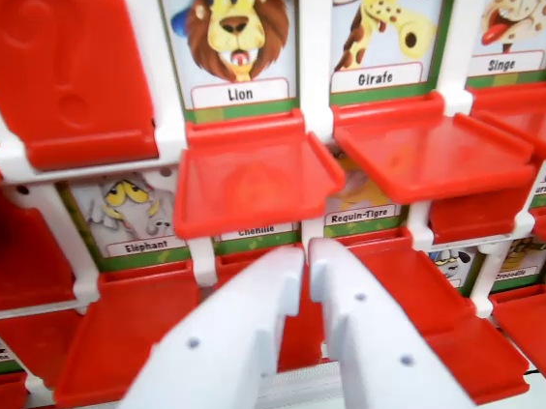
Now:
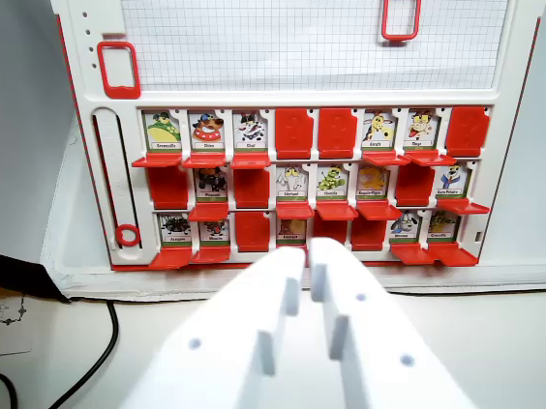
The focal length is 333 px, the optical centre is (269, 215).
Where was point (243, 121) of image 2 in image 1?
out of view
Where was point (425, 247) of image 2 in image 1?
[486, 312]
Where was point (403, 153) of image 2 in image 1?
[468, 103]
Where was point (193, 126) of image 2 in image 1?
out of view
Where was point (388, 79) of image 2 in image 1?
out of view
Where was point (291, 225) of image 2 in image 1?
hidden
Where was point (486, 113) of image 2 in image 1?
out of view
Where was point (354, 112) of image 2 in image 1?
out of view
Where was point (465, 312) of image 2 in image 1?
[542, 398]
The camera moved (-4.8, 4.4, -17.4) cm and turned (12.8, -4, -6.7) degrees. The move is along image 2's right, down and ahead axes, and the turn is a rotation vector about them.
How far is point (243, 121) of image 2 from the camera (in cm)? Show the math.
Match in image 1: out of view, so can't triangulate
Depth ~ 24.3 cm
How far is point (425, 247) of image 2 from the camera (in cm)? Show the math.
Match in image 1: (486, 312)
Lens distortion: small
Without the rotation = (486, 312) rotated by (-12.8, 4, 6.7) degrees = (528, 440)
Disparity in y = 440 - 247 = 193 px
Pixels from centre = 440 - 215 = 225 px
Depth = (focal length * move down - pixels from centre * move ahead) / disparity = (333 * 4.4 - 225 * (-17.4)) / 193 = (1465.2 - (-3915)) / 193 = 5380.2 / 193 = 27.9 cm
